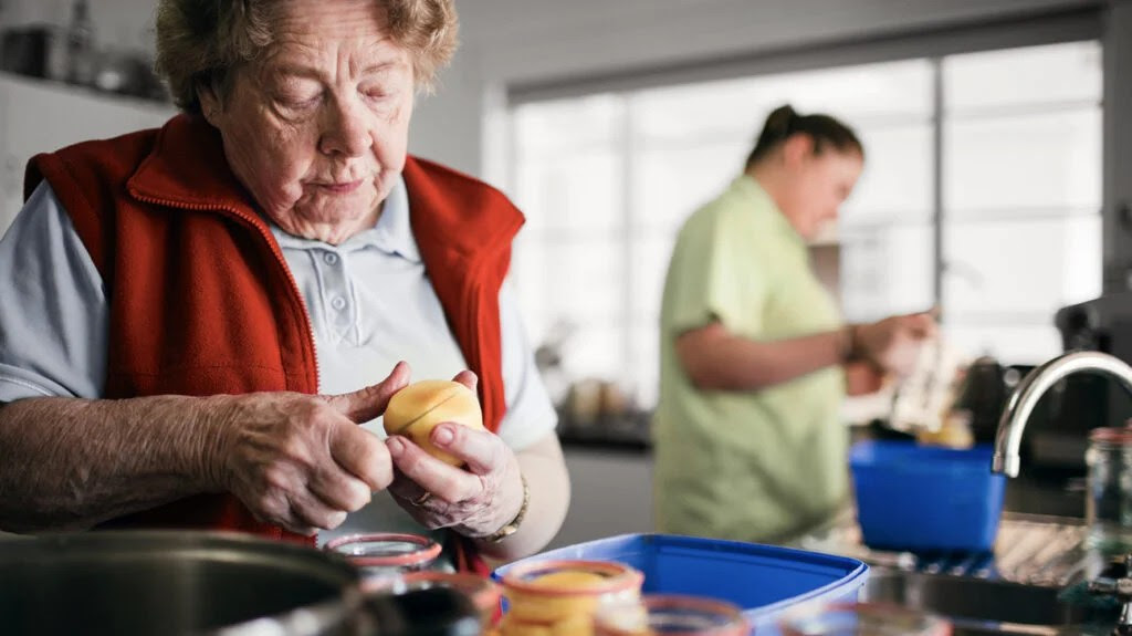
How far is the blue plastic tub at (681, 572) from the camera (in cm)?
87.5
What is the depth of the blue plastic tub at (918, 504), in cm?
170.1
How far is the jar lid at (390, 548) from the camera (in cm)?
71.5
